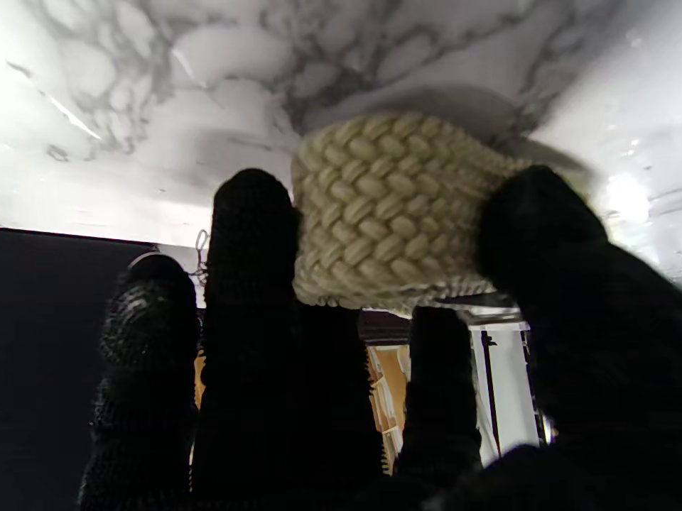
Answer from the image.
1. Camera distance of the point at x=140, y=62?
7 centimetres.
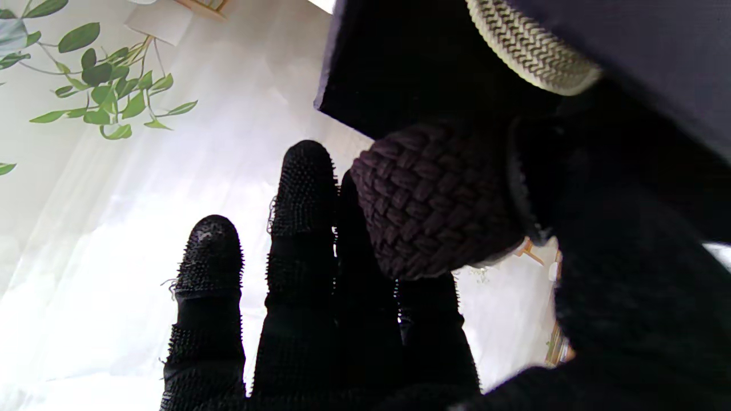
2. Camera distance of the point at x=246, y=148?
45 centimetres.
